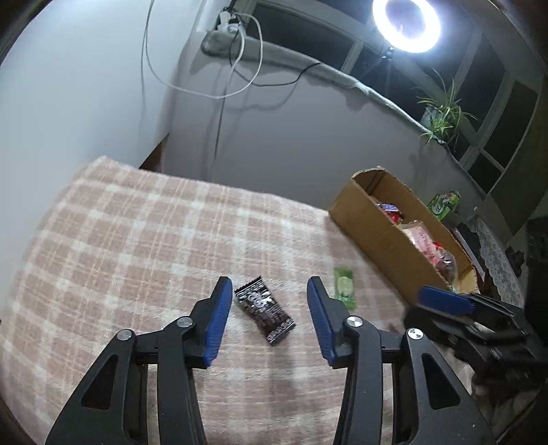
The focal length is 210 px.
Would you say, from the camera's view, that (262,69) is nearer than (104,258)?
No

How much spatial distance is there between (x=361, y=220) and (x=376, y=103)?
0.495 meters

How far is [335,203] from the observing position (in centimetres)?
25.6

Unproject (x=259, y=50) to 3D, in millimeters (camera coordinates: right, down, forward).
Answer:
(-28, -439, 387)

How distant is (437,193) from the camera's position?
748 mm

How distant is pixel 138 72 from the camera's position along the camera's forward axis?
0.741 ft

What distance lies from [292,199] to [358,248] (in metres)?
0.516

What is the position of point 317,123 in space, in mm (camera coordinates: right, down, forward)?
(136, -302, 549)

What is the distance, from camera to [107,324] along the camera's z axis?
0.100 m

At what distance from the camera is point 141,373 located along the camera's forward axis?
58 mm

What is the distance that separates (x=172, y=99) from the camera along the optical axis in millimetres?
443

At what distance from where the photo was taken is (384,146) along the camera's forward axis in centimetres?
59.9

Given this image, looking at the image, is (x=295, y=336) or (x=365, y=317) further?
(x=365, y=317)

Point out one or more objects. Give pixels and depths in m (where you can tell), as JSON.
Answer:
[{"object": "potted plant", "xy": [441, 113]}, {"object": "ring light", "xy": [405, 20]}, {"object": "black snack packet", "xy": [263, 309], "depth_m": 0.148}, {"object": "green bottle", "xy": [445, 203], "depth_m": 0.701}, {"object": "green snack packet", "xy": [344, 287], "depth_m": 0.194}, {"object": "cardboard box", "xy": [376, 239], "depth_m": 0.222}]

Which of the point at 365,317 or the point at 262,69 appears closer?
the point at 365,317

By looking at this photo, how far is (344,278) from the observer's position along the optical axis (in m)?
0.203

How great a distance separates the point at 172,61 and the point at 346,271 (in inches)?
21.11

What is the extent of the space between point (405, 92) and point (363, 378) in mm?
810
